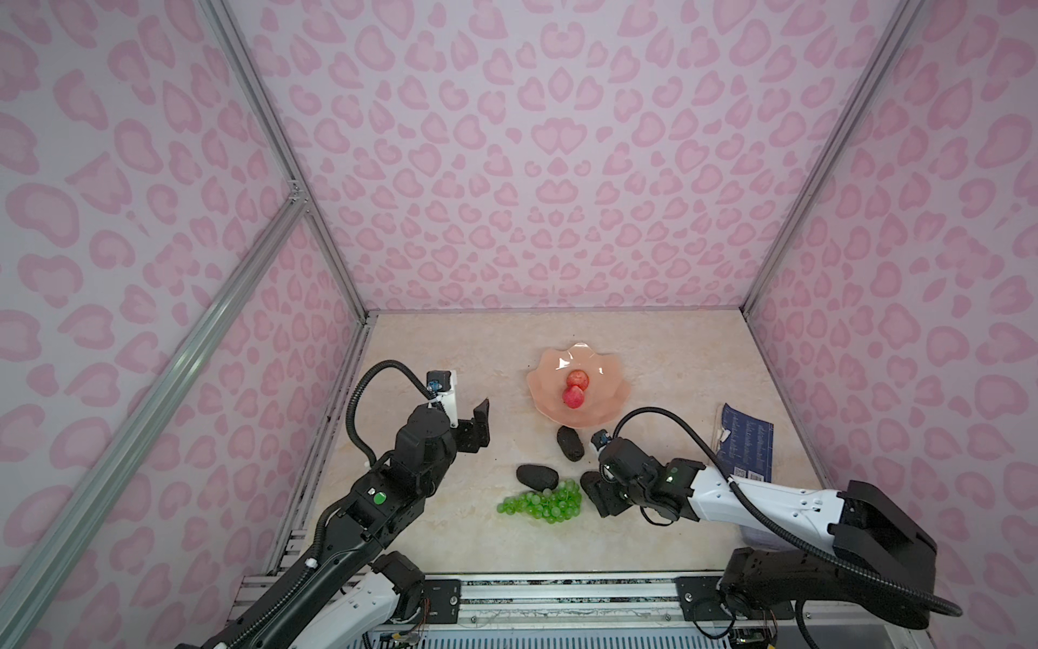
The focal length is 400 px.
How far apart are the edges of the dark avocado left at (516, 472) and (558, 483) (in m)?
0.094
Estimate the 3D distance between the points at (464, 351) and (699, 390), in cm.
64.0
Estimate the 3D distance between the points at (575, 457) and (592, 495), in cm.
14.4
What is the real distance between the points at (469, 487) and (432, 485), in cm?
34.7
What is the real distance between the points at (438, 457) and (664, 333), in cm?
83.9
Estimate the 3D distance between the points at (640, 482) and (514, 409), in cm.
43.9
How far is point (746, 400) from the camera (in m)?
1.033
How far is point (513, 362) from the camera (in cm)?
111.2
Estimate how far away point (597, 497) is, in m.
0.765
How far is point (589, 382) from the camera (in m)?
1.041
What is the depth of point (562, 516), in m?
0.806
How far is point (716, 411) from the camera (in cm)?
100.1
